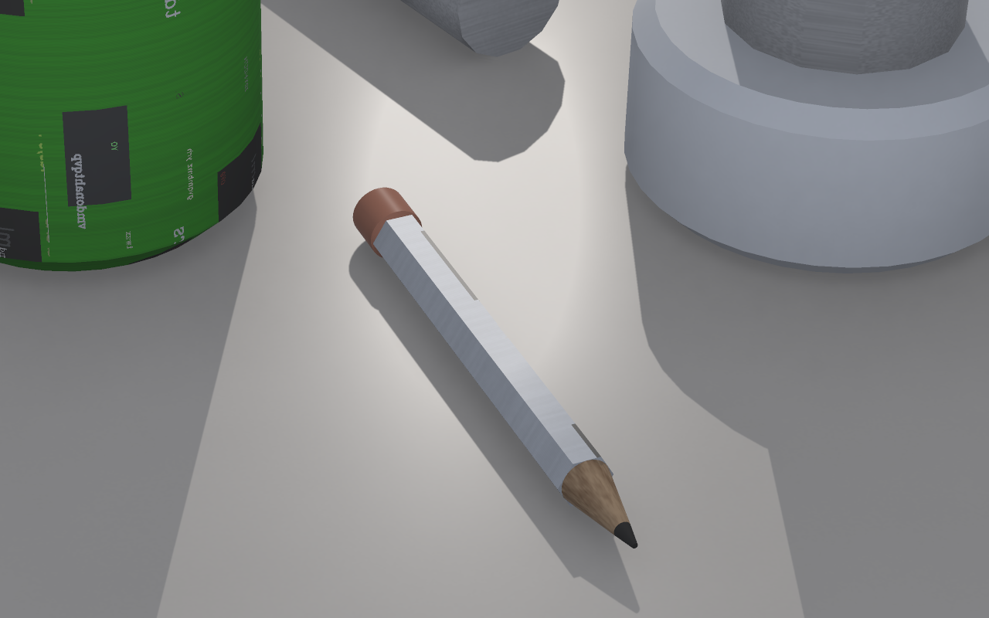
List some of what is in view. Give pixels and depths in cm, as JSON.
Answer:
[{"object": "pencil", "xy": [492, 360], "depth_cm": 49.4}]

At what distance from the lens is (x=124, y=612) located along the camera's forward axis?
453 millimetres

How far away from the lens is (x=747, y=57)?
1.732 ft

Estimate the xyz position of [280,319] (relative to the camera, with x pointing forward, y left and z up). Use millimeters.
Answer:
(517, 38, -2)

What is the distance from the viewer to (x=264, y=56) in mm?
592

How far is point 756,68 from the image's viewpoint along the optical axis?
0.53m

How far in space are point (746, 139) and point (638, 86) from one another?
30 mm

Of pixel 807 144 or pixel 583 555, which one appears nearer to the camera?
pixel 583 555

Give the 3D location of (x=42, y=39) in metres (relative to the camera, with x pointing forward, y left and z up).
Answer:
(0.493, 0.076, 0.045)

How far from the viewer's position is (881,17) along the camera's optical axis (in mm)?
519

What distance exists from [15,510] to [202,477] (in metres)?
0.03

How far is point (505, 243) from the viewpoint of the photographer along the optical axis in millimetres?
539

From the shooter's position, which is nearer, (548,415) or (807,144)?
(548,415)

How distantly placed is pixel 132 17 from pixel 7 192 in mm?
41

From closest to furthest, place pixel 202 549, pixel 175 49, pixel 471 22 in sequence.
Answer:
pixel 202 549 → pixel 175 49 → pixel 471 22

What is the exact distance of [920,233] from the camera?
20.78 inches

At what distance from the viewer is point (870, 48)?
0.52m

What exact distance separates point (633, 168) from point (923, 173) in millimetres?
59
